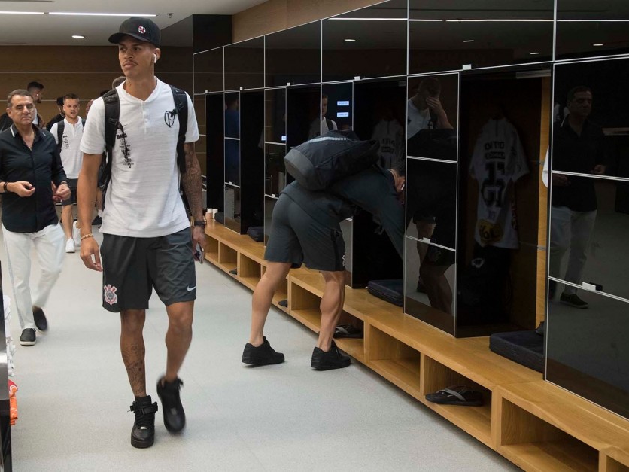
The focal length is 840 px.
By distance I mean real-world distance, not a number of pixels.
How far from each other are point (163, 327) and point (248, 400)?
177 centimetres

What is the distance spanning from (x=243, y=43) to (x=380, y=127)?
2582mm

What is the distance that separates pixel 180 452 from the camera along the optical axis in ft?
11.7

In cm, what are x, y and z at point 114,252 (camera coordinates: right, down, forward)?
(-83, 7, 352)

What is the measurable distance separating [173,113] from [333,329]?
1691mm

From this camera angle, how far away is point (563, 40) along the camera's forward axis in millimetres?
3177

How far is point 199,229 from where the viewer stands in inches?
145

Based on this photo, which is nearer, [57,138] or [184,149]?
[184,149]

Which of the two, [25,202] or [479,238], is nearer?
[479,238]

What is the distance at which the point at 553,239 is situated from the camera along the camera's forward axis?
3.34 metres

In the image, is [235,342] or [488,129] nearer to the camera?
[488,129]

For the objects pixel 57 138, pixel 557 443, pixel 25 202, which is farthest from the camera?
pixel 57 138

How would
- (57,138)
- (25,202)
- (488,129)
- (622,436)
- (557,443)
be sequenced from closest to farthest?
(622,436) → (557,443) → (488,129) → (25,202) → (57,138)

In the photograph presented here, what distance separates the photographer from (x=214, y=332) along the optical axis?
5673 millimetres

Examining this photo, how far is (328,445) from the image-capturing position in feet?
11.9

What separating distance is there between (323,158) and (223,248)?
3572 mm

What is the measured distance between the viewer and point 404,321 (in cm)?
454

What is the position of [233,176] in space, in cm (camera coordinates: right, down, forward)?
(-78, -58, 819)

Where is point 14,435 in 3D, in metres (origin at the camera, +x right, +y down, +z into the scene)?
(-1.34, 0.89, 3.79)

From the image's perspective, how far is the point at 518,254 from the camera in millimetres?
4311

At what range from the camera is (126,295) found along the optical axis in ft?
11.6

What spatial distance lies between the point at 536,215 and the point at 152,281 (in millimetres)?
1927

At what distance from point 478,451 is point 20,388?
2.42 m
